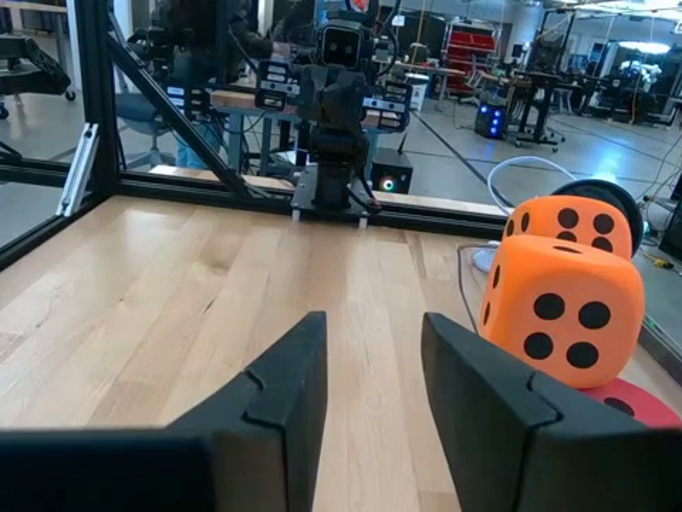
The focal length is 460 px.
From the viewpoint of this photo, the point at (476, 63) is 504 cm away.
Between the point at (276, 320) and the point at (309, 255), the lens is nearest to the point at (276, 320).
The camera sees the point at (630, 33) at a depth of 484 cm.
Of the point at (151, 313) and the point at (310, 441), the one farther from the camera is the point at (151, 313).
